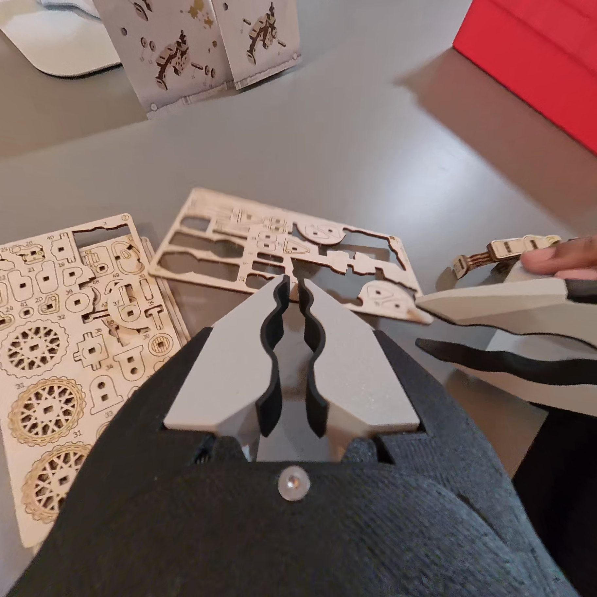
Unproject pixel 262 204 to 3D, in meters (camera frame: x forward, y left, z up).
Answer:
(0.207, 0.028, 0.073)

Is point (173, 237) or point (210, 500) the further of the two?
point (173, 237)

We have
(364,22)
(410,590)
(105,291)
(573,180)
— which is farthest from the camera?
(364,22)

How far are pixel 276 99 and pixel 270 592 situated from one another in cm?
33.9

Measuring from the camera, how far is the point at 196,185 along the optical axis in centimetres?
21.9

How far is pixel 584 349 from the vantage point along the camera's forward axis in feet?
0.472

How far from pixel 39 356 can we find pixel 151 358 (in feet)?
0.192

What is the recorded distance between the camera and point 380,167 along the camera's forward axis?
259 millimetres

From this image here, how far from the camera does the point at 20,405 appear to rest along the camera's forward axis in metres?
0.136

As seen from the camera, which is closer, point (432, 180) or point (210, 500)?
point (210, 500)

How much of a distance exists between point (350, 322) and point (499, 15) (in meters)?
0.446

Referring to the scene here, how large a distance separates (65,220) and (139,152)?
81 mm

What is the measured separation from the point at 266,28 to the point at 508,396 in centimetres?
37.9

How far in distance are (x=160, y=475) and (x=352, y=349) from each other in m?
0.060

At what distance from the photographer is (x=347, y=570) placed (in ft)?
0.129

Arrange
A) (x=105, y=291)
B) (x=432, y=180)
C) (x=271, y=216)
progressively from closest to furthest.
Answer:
(x=105, y=291)
(x=271, y=216)
(x=432, y=180)

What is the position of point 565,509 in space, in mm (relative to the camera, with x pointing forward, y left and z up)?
(176, -181, -143)

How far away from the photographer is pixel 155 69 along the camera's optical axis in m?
0.221

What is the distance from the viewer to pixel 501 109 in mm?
326

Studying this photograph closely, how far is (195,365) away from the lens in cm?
8.0

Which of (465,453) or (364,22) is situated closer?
(465,453)

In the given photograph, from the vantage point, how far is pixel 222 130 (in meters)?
0.245

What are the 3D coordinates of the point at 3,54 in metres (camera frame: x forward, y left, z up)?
(0.237, 0.260, 0.215)
